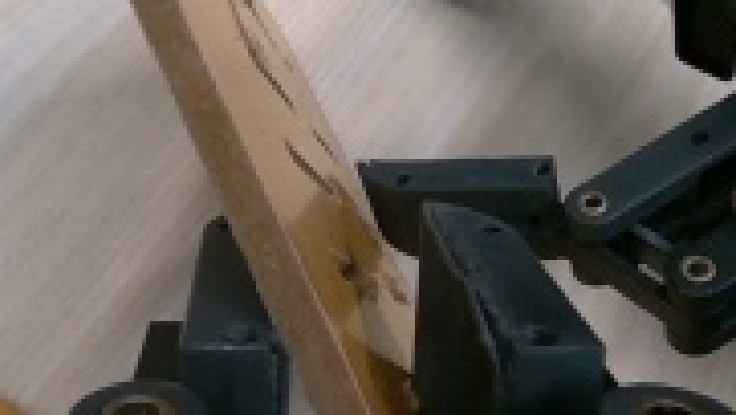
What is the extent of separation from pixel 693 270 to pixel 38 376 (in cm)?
12.4

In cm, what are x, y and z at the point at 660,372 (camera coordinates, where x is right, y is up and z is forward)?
(7.6, -4.3, 23.8)

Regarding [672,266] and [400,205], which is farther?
[400,205]

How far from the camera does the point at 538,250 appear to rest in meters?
0.18

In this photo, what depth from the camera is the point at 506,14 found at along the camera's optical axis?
272mm

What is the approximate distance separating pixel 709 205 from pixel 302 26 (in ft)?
0.37

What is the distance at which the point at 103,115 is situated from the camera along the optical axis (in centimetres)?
19.8

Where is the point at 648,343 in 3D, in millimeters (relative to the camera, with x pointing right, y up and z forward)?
(73, -36, 240)

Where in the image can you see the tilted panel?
[229, 91]

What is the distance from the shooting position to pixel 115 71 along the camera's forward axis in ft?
0.67

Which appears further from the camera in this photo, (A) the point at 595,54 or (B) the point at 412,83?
(A) the point at 595,54

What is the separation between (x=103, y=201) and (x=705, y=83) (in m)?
0.20

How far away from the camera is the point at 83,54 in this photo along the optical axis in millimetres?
201

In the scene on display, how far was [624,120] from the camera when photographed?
276 mm

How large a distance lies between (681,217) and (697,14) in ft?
0.26

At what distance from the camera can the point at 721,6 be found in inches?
8.75

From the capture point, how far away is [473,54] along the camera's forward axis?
10.19 inches

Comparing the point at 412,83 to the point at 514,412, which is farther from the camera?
the point at 412,83
